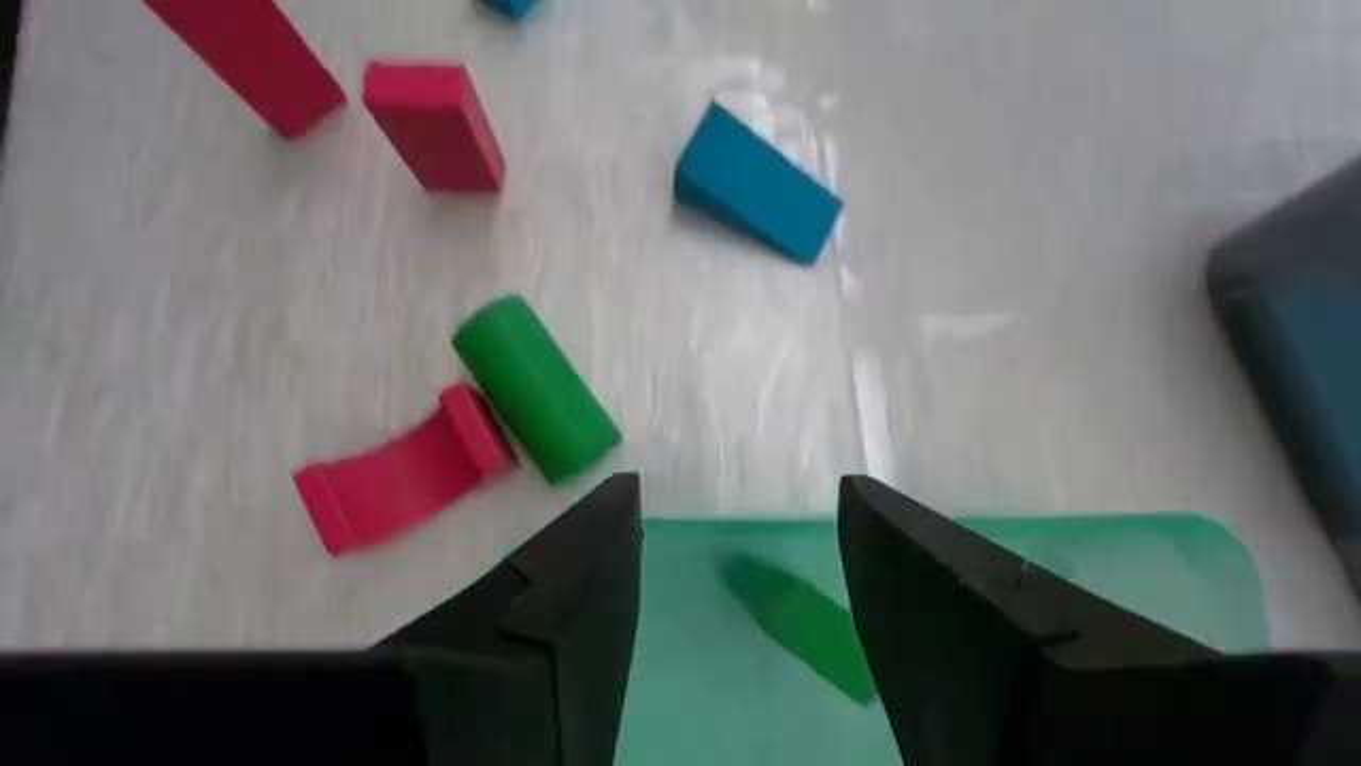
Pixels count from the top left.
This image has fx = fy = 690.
For the small red block @ <371, 492> to end up at the green tray @ <730, 703>, does it shift right or left? right
what's the camera-frame offset from the green block @ <541, 396> to the small red block @ <371, 492> (left/right, up/down, forward/back)? Use m. Round it. Count right and up and forward as positive. (-0.06, -0.03, 0.00)
Is the green block @ <541, 396> less than 0.053 m in width? Return a boolean. true
with the small red block @ <371, 492> as reference, is the green tray @ <730, 703> up or down in the image down
